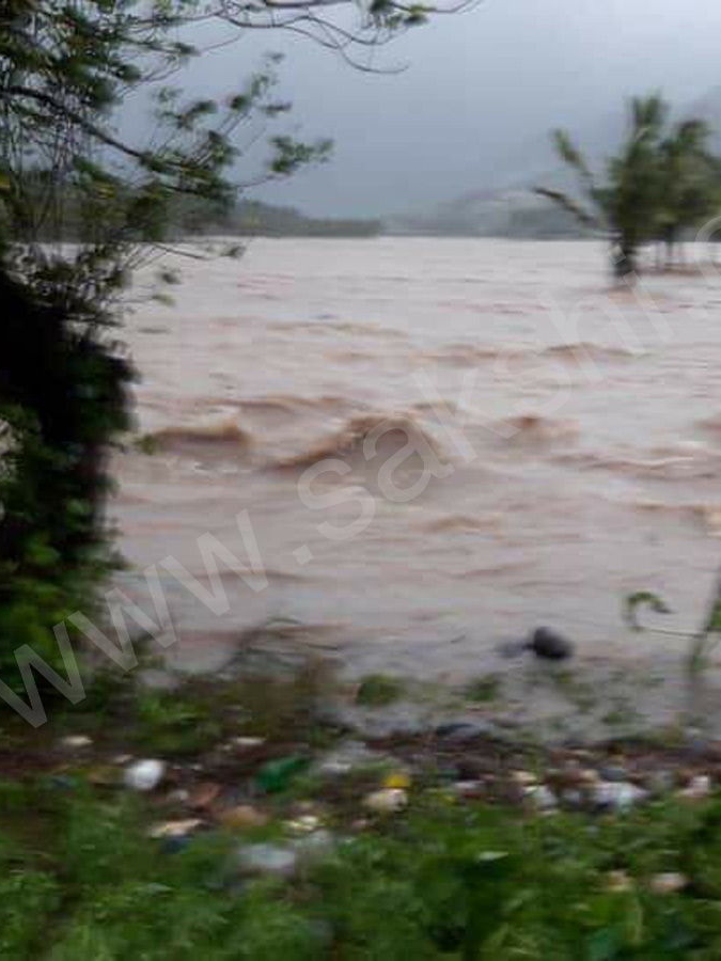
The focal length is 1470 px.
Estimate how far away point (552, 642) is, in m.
4.438
